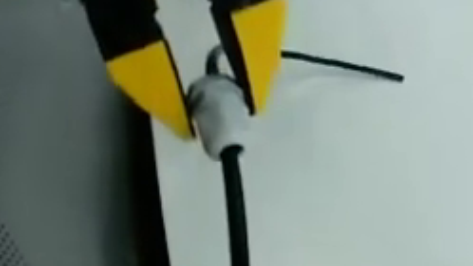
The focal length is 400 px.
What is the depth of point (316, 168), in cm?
30.2
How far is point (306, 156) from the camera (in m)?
0.307
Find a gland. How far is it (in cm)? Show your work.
Pixel: (219, 103)
Endpoints: (194, 123), (246, 106)
Size in the image = sqrt((246 - 194)**2 + (123 - 106)**2) = 55 px
Real size ~ 2.0 cm
Distance from the camera = focal length * real size / size in the image = 400 * 2.0 / 55 = 14.5 cm
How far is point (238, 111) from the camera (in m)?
0.145
